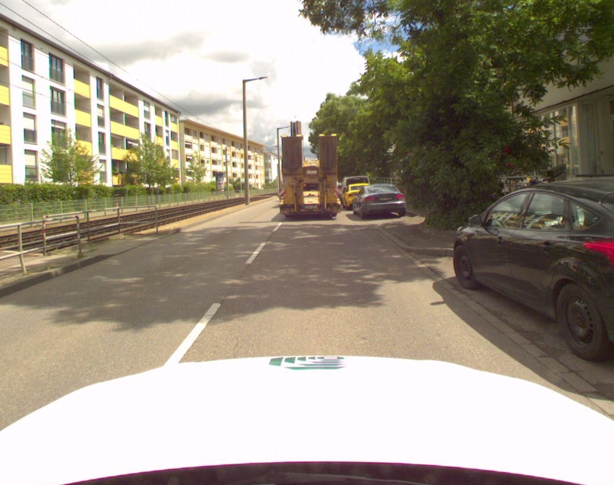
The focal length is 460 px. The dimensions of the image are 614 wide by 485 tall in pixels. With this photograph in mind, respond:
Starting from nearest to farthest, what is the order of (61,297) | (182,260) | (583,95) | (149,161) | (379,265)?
(61,297) → (379,265) → (182,260) → (583,95) → (149,161)

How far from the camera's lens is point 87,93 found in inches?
1664

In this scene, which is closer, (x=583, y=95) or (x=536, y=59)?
(x=536, y=59)

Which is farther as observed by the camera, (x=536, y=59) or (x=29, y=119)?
(x=29, y=119)

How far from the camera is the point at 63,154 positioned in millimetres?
35499

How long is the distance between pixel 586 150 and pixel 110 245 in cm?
1403

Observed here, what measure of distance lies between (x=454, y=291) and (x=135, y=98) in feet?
184

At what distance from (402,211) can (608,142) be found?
761 centimetres

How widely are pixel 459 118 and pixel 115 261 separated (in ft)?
28.5

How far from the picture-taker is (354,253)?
32.5ft

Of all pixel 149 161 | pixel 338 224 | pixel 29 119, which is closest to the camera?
pixel 338 224

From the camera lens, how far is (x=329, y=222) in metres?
18.0

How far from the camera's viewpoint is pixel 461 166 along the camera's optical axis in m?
11.4

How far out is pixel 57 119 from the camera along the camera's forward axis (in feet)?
122

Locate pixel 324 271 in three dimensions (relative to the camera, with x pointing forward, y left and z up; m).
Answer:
(8.12, -0.29, -0.46)

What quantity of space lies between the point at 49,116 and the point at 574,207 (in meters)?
40.7

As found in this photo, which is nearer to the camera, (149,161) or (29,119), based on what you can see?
(29,119)

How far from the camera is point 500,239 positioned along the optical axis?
5319 mm

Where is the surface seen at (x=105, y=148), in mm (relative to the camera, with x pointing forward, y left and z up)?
(45935, 20555, 9525)

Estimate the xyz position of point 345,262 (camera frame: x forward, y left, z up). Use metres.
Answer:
(9.00, -0.71, -0.34)

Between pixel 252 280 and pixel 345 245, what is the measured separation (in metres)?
4.29

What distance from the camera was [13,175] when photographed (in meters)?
31.9

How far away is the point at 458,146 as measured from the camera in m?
11.0
